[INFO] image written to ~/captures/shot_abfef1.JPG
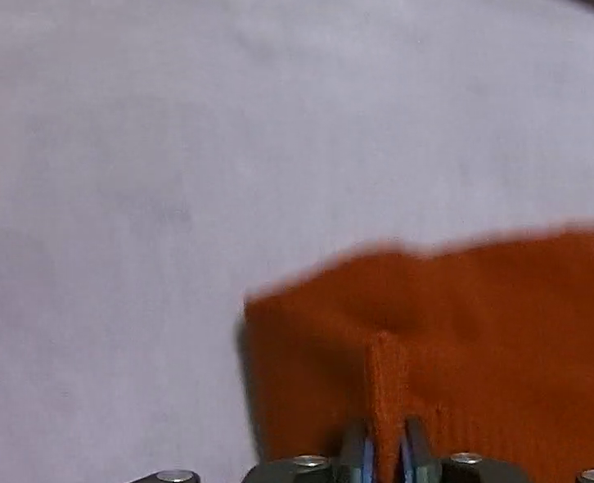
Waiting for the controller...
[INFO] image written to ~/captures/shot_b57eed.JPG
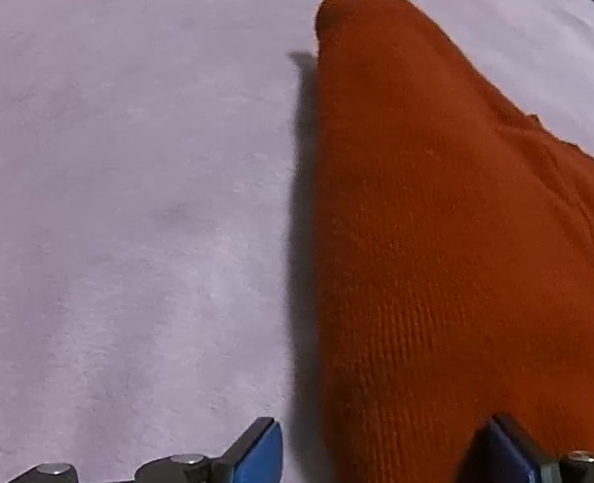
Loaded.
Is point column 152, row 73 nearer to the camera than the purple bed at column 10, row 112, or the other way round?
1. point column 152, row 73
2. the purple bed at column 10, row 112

2

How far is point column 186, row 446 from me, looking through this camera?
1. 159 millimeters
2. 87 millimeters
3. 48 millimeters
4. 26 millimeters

1

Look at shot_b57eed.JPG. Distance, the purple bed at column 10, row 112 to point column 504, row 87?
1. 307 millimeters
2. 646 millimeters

1

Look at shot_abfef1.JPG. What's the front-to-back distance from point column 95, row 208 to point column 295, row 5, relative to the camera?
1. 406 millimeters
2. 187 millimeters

2

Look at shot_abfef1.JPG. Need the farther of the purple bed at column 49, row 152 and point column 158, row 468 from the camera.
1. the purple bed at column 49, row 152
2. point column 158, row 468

1

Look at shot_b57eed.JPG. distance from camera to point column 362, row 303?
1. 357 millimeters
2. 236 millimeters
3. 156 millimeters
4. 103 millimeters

3

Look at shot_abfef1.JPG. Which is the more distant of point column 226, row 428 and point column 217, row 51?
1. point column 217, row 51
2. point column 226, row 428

1

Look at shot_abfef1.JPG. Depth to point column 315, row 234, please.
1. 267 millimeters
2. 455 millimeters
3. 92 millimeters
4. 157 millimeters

1

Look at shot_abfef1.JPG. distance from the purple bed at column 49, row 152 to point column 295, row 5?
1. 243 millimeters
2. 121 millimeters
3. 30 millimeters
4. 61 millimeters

1

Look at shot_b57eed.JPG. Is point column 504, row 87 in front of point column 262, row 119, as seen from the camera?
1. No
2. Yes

1

